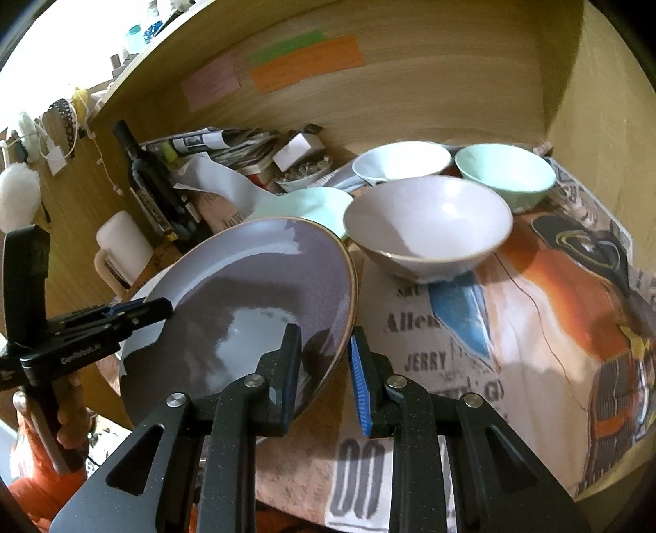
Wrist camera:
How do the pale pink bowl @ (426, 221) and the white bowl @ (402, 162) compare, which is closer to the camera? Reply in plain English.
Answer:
The pale pink bowl is nearer.
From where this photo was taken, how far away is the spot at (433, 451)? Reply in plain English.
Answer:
It's about 46 millimetres away.
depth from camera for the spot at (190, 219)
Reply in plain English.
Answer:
The depth is 385 millimetres.
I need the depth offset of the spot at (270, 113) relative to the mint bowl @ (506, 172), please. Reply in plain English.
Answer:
Roughly 135 millimetres.
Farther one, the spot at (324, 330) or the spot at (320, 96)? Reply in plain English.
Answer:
Farther: the spot at (320, 96)
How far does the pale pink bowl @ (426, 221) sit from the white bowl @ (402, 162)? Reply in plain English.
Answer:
I'd say 163 millimetres.
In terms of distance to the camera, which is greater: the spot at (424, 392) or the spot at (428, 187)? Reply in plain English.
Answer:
I'd go with the spot at (428, 187).
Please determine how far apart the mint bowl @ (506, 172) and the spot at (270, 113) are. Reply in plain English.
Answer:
My estimate is 427 millimetres.
